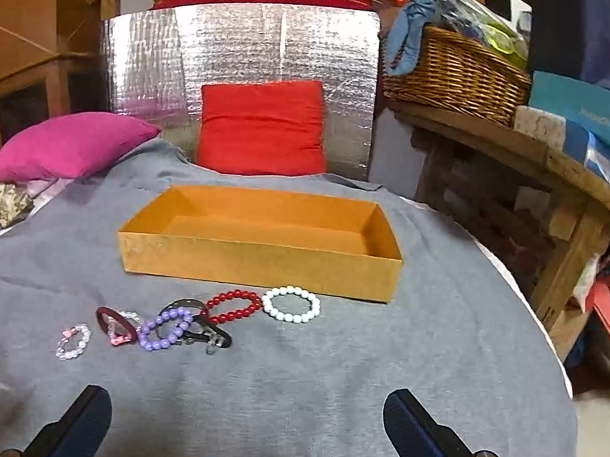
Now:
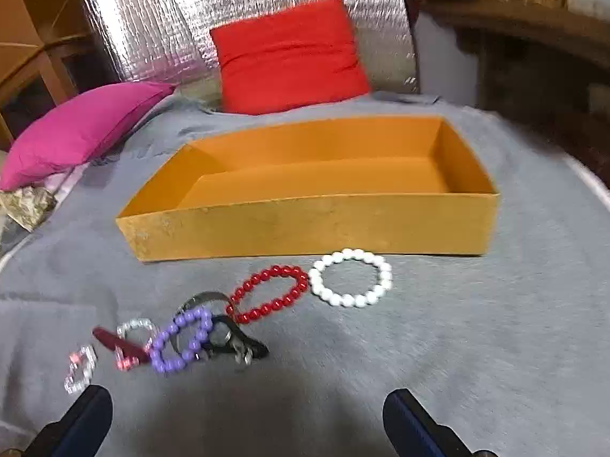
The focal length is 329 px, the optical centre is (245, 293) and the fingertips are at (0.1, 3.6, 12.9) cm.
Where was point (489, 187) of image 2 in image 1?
[397, 256]
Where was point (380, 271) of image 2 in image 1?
[312, 303]
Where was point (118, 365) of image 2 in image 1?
[112, 341]
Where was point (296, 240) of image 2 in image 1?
[253, 274]
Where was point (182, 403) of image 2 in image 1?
[164, 370]
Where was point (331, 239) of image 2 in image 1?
[279, 277]
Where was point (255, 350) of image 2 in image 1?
[224, 340]
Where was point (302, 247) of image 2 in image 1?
[257, 280]
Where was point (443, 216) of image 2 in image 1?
[361, 272]
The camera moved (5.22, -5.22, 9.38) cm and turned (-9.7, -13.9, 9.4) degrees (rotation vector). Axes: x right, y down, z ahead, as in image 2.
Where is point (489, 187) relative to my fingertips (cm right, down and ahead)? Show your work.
Match in image 1: (397, 256)
Lens distortion: too large to triangulate
Depth by eye ~ 20.1 cm
Right of the camera ~ 19.7 cm
Down from the camera ~ -8.5 cm
Offset = (right, down, depth) - fingertips = (19.7, -8.5, 20.1) - (0.1, 3.6, 12.9) = (19.6, -12.1, 7.2) cm
Between the fingers? no
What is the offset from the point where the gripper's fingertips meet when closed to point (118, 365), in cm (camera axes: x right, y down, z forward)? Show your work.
Match in image 1: (112, 341)
Lens distortion: small
Corrected for the turn = (112, 341) rotated by (9.7, 13.9, -9.4) degrees = (203, 297)
Disparity in x = 203 - 118 = 85 px
Pixels from centre = 203 - 245 = -42 px
Depth = (focal length * move right - pixels from centre * move ahead) / disparity = (329 * 5.22 - (-42) * 9.38) / 85 = (1717.38 - (-393.96)) / 85 = 2111.34 / 85 = 24.8 cm
Right of the camera ~ -10.2 cm
Down from the camera ~ 5.8 cm
Offset = (right, down, depth) - fingertips = (-10.2, 5.8, 24.8) - (0.1, 3.6, 12.9) = (-10.3, 2.2, 11.9) cm
Between the fingers? no
